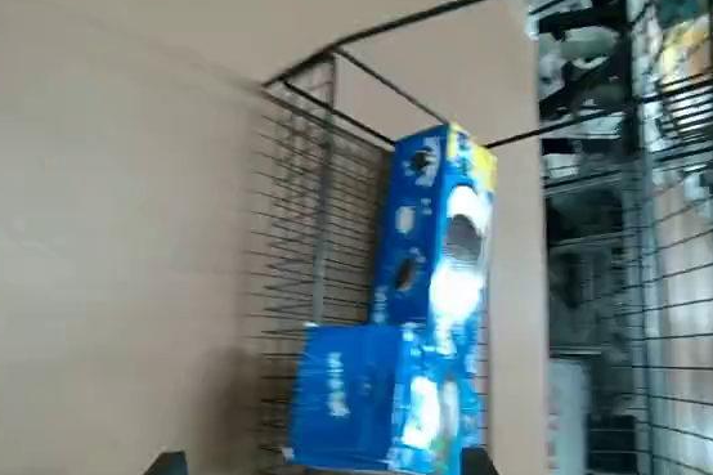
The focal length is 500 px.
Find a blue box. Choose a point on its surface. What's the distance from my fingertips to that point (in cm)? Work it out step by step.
Where the fingertips would meet: at (328, 456), depth ≈ 15.6 cm
Blue box: at (381, 404), depth ≈ 21.4 cm
Forward = object depth − fingertip depth = 21.4 − 15.6 = 5.8 cm
Right of the fingertips ≈ 2.0 cm
Down from the fingertips ≈ -0.2 cm
Distance = √(forward² + right² + down²) = √(5.8² + 2.0² + (-0.2)²) = 6.1 cm
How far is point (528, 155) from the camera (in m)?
0.589
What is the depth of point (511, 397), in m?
0.510
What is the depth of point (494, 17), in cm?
55.6
